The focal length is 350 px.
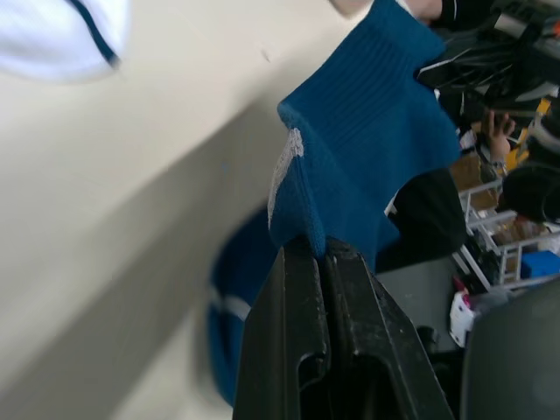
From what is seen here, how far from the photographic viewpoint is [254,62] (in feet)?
0.841

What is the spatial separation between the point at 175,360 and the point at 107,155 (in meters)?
0.096

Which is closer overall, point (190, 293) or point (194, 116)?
point (190, 293)

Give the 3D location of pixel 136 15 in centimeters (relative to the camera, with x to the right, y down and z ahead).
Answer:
(-8.3, -11.5, 20.0)

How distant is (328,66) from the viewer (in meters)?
0.160

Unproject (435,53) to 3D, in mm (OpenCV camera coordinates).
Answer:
(86, -86, 186)

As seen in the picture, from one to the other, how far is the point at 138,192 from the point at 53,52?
0.072m

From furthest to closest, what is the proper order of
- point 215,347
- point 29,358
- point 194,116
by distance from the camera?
point 194,116
point 215,347
point 29,358

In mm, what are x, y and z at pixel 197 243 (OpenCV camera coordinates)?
(-40, 16, 169)

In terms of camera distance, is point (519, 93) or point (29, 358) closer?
point (29, 358)

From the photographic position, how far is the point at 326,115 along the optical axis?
0.536 feet

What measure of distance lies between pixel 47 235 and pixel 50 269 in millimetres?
13

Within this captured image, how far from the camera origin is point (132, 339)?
0.135 meters

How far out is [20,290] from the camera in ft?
0.387

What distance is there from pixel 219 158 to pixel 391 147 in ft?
0.314

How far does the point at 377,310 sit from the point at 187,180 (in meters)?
0.139

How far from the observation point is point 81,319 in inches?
4.97

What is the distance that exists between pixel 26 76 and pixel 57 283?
0.296ft

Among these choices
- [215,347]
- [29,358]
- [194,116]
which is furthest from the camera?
[194,116]

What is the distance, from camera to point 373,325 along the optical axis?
6.1cm

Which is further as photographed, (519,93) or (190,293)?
(519,93)

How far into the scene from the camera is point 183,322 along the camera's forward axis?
15.0 centimetres

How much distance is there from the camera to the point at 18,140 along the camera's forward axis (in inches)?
5.32
